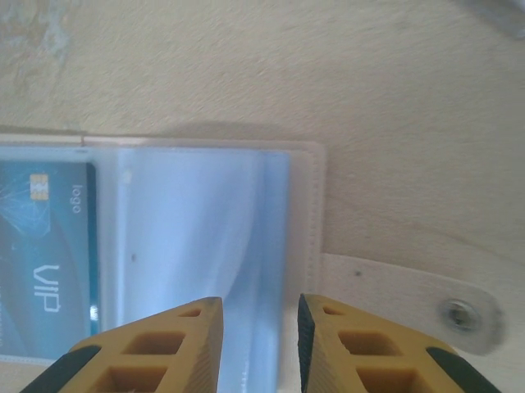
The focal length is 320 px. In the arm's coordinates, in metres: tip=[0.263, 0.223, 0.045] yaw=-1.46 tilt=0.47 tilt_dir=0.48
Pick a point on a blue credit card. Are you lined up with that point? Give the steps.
Blue credit card: pixel (47, 198)
Where the gripper would land: (278, 279)
Offset right in the image ~ -0.098 m
Offset up in the image ~ 0.031 m
Image right, in the arm's axes = (cos(yaw), sin(yaw)) = (cos(-1.46), sin(-1.46)) = (0.111, -0.994)
Image up, in the arm's axes = (-sin(yaw), cos(yaw)) = (0.994, 0.111)
Move = offset right * image right + offset up * image up = -0.098 * (0.111, -0.994) + 0.031 * (0.994, 0.111) = (0.020, 0.101) m
Target = tip + move = (0.263, 0.223) + (0.020, 0.101) = (0.283, 0.324) m
Distance to move = sqrt(0.020**2 + 0.101**2) = 0.103 m
Lined up (within 0.02 m)? 0.103 >= 0.02, so no
